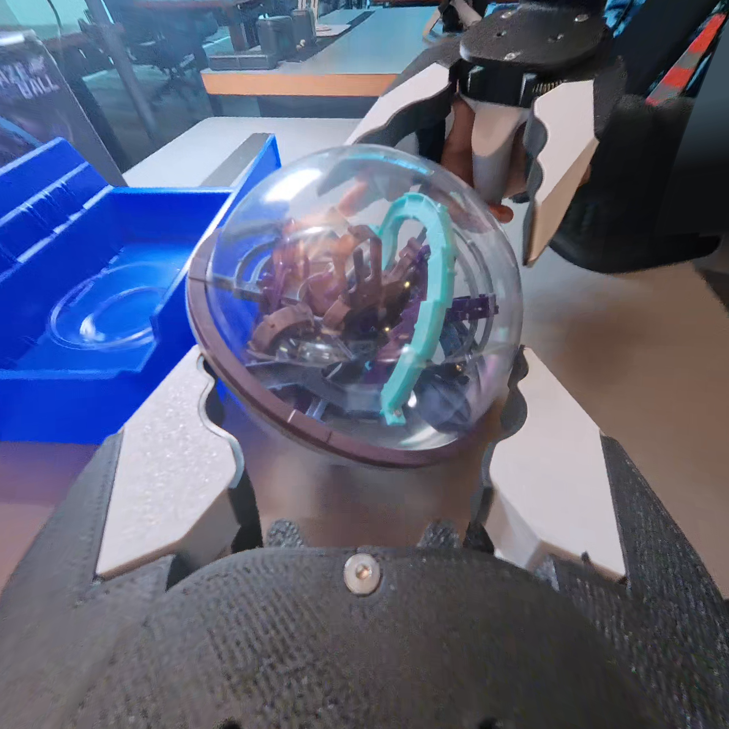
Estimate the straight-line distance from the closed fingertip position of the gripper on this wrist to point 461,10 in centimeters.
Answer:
110.2

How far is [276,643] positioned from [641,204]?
421 millimetres

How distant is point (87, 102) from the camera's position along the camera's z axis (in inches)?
65.12

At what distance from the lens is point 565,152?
0.14 metres

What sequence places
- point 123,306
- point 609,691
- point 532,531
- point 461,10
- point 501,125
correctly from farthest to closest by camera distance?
point 461,10
point 123,306
point 501,125
point 532,531
point 609,691

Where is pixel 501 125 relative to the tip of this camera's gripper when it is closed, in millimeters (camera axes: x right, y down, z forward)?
(81, -127, 29)

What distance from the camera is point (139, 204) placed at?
34.5 centimetres

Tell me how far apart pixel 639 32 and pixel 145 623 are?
148.7cm

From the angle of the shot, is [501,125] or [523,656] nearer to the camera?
[523,656]

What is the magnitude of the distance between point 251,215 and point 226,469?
9.5cm

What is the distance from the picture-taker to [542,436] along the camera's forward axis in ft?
0.27

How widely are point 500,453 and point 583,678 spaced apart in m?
0.04

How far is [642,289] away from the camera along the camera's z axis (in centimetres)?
29.4

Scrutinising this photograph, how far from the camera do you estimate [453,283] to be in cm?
11.1

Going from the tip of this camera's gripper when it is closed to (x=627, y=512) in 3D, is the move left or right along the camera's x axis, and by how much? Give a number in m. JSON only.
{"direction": "right", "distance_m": 0.055}

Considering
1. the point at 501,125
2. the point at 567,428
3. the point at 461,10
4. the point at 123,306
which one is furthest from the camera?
the point at 461,10

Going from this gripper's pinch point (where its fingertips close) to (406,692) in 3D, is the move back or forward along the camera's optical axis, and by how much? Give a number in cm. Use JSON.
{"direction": "back", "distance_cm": 11.4}

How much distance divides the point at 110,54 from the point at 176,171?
232 millimetres

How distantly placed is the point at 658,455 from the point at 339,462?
0.22 m

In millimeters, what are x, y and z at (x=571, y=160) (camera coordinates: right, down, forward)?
(91, -90, 135)

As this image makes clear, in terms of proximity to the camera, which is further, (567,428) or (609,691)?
(567,428)

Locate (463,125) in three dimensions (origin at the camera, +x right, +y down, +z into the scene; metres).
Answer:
(0.064, -0.154, 0.197)

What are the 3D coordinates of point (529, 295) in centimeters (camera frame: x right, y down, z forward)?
(15.9, -6.6, 29.4)

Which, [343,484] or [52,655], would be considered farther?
[343,484]

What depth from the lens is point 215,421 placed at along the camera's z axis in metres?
0.10

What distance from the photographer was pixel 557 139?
0.14 m

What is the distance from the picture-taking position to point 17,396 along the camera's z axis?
141 millimetres
